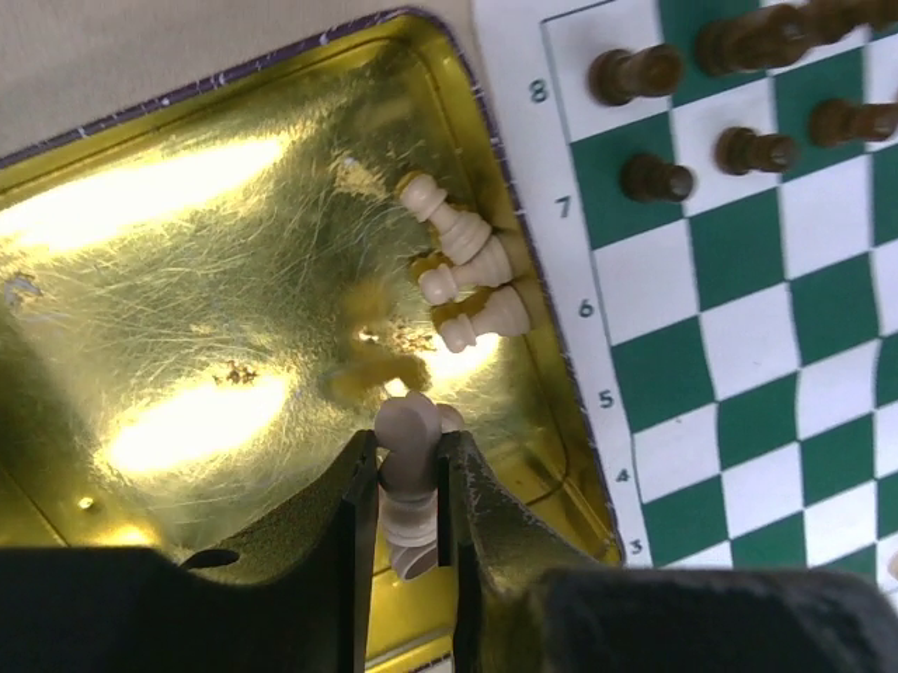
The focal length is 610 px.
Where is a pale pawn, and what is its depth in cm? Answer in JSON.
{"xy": [465, 232], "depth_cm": 17.7}
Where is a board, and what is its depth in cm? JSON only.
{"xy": [794, 311], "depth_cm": 23.0}
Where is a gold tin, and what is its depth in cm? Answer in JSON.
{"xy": [138, 311], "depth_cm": 18.0}
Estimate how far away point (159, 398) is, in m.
0.19
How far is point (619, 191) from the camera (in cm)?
20.1
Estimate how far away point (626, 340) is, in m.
0.22
